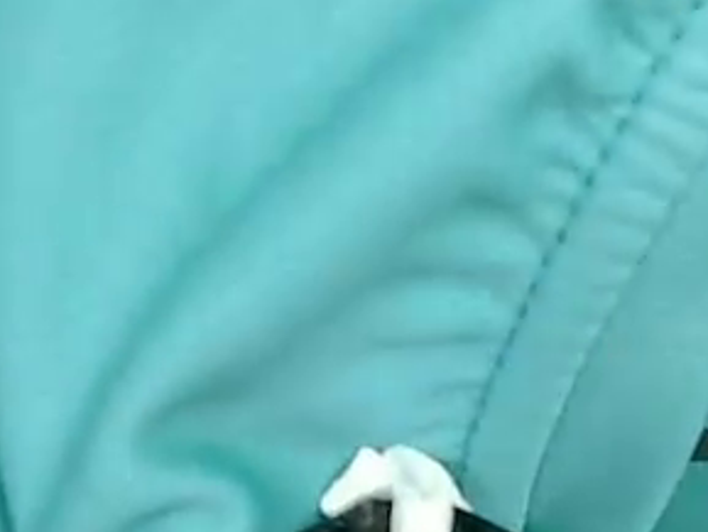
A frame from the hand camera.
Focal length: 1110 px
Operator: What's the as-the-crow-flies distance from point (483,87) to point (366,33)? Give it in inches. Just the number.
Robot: 0.5
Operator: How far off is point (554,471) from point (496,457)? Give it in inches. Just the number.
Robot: 0.3
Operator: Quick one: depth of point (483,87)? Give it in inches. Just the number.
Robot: 4.4
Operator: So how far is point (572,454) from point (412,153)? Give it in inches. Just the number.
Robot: 1.4
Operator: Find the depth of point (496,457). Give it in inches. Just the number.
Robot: 4.7
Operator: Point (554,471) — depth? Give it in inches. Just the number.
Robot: 4.7
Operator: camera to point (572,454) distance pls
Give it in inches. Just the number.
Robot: 4.6
